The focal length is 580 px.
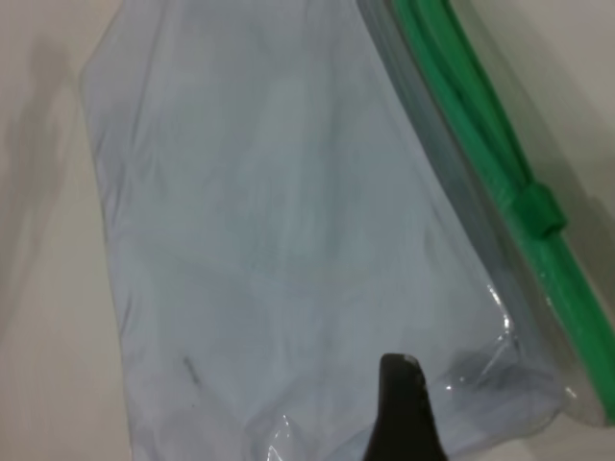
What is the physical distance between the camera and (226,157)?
26.0 cm

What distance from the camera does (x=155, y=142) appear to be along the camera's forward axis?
0.31 meters

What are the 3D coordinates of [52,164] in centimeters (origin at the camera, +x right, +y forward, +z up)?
(-17.8, 42.1, 5.0)

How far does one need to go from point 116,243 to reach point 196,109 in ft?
0.32

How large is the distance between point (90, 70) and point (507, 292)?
0.32 meters

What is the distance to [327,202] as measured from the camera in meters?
0.21

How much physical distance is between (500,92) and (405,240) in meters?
0.05

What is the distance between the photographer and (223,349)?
24.8 centimetres

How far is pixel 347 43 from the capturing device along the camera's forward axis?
21.3cm

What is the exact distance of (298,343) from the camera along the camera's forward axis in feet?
0.71

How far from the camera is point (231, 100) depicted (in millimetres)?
262

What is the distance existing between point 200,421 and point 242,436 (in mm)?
30

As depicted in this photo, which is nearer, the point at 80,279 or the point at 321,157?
the point at 321,157

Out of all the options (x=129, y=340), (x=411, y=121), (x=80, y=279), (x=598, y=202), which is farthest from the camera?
(x=80, y=279)

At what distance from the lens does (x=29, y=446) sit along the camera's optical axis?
1.354 ft

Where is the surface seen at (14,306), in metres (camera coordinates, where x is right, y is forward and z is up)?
(-0.222, 0.456, -0.056)

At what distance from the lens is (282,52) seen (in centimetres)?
24.0

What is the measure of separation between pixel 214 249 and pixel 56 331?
189 millimetres

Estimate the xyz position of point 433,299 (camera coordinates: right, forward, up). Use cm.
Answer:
(3.9, 17.5, -1.9)

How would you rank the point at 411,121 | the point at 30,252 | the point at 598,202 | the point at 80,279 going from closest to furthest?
the point at 598,202
the point at 411,121
the point at 80,279
the point at 30,252

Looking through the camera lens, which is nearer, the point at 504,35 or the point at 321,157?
the point at 504,35

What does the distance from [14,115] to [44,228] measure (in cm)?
13.1

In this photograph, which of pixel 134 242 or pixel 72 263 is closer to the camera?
pixel 134 242
